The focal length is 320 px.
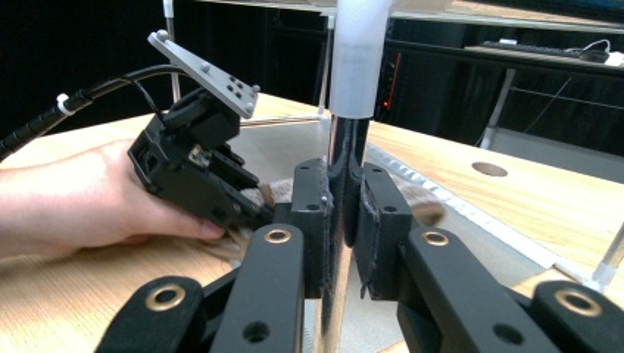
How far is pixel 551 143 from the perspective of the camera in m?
1.483

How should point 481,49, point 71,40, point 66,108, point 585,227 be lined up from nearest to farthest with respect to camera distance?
1. point 66,108
2. point 585,227
3. point 71,40
4. point 481,49

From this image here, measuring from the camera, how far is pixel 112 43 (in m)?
1.070

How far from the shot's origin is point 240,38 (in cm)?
148.3

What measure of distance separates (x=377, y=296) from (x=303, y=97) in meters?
1.609

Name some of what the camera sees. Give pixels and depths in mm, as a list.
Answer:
- shiny upright post [339, 221]: 95 mm

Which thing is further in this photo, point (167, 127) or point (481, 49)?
point (481, 49)

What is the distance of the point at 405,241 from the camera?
0.076 m

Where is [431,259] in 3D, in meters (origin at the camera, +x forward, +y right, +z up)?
(0.065, 0.025, -0.017)

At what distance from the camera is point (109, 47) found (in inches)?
41.95

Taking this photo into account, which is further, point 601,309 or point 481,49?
point 481,49

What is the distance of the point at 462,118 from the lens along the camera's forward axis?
1.776 meters

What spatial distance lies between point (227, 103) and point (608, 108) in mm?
1900

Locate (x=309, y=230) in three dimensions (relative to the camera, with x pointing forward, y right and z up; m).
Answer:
(0.079, 0.000, -0.013)

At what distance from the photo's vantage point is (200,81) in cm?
18.6

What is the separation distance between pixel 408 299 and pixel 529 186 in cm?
45.0

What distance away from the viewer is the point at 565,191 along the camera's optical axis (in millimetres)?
425

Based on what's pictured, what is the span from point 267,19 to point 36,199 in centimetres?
151.7
